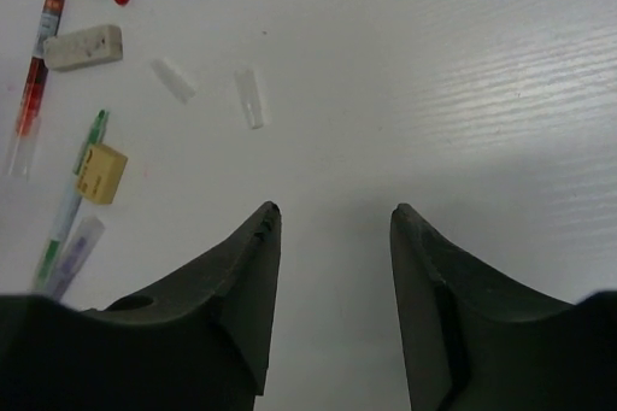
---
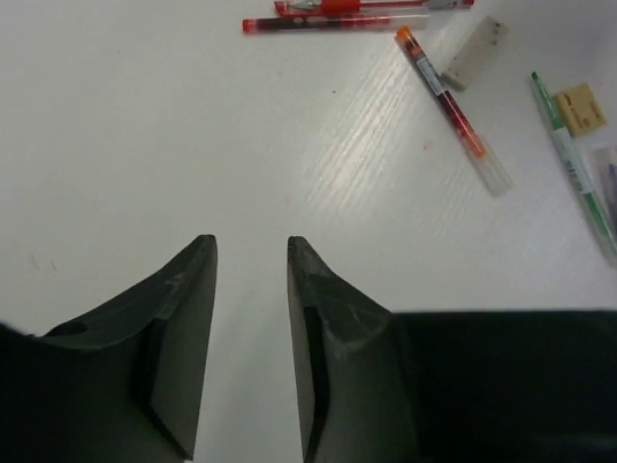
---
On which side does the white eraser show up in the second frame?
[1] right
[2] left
1

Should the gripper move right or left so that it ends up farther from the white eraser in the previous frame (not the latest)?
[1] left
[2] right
2

